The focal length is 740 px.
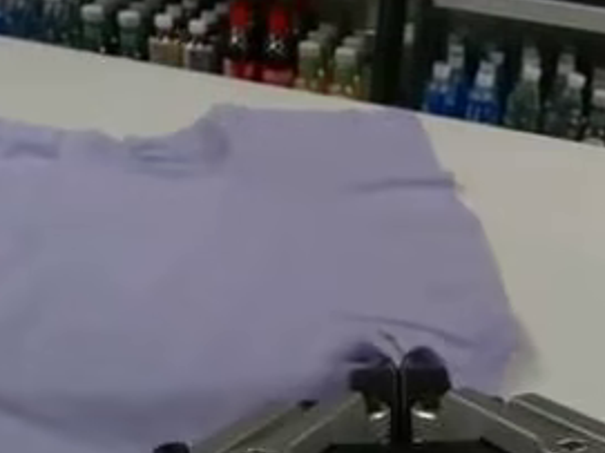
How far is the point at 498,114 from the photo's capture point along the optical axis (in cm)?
135.3

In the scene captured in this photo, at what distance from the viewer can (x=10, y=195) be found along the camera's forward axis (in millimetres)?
432

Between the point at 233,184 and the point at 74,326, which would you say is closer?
the point at 74,326

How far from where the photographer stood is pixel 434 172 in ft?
1.550

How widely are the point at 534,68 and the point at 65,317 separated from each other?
1139mm

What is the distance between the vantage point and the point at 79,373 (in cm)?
31.3

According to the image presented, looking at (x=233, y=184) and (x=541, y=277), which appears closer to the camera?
(x=541, y=277)

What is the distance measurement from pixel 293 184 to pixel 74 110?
0.173 metres

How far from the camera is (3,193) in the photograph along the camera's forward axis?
432mm

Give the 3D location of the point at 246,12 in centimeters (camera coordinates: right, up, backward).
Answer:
(-9.9, 40.4, -145.0)

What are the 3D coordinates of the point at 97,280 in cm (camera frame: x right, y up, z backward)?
(-9.6, -2.6, -36.8)

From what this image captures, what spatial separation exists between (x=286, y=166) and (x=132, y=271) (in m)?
0.141

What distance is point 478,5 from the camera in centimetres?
125.6

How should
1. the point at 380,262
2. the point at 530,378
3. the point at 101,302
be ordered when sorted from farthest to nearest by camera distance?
the point at 380,262, the point at 101,302, the point at 530,378

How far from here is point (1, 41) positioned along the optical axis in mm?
638

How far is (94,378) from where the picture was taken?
0.312m

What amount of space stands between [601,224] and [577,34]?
1167 millimetres

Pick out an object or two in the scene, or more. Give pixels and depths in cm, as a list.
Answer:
- cloth (30, 268): 37.4 cm
